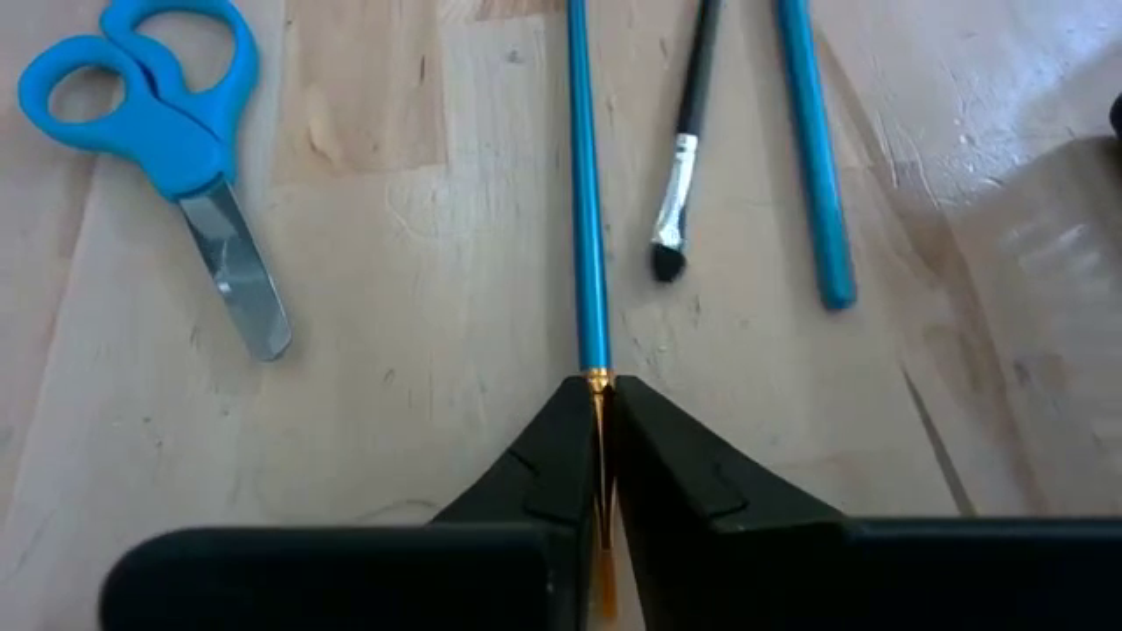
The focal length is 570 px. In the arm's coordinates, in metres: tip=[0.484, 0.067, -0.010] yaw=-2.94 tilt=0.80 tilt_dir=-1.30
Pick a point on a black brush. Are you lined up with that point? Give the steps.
Black brush: pixel (681, 149)
Going straight down, the gripper lands at: (611, 418)
Error right in the image ≈ 0.019 m
Error up in the image ≈ 0.064 m
Image right, in the arm's axes = (cos(yaw), sin(yaw)) = (cos(-2.94), sin(-2.94)) = (-0.980, -0.200)
Image up, in the arm's axes = (-sin(yaw), cos(yaw)) = (0.200, -0.980)
Move = error right · image right + error up · image up = 0.019 · (-0.980, -0.200) + 0.064 · (0.200, -0.980) = (-0.006, -0.067) m
New position = tip + move = (0.484, 0.067) + (-0.006, -0.067) = (0.478, 0.000) m
Distance to move = √((-0.006)² + (-0.067)²) = 0.067 m
Lined up (within 0.02 m)? 0.067 ≥ 0.02, so no
